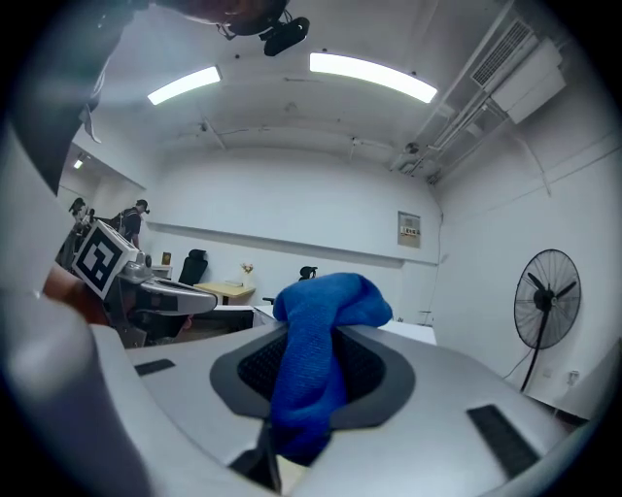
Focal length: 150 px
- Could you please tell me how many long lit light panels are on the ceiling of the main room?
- Two light panels
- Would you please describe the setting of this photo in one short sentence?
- It is an indoor room with plain white walls and a pale ceiling.
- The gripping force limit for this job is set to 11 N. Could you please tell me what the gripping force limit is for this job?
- The gripping force limit is 11 N.
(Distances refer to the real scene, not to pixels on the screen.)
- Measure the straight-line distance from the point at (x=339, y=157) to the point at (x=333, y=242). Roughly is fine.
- Somewhere around 1.4 meters.
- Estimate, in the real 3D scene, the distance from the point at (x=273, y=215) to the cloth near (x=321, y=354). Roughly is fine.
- Straight line: 2.1 meters.
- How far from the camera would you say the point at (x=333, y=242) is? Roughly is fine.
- Approximately 2.0 meters.
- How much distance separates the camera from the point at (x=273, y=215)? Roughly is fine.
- 2.1 meters from the camera.
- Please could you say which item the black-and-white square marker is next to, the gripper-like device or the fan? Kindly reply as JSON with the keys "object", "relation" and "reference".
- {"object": "black-and-white square marker", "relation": "next to", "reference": "gripper-like device"}
